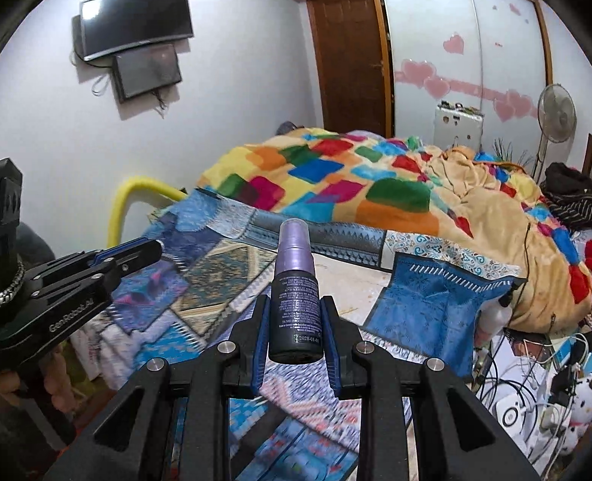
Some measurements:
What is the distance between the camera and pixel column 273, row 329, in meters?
0.097 m
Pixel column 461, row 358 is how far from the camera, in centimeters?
23.8 cm
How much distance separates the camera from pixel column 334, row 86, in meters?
2.272 m
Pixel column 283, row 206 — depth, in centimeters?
64.2 cm
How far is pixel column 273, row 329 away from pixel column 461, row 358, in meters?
0.311 m
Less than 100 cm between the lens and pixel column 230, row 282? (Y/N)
Y
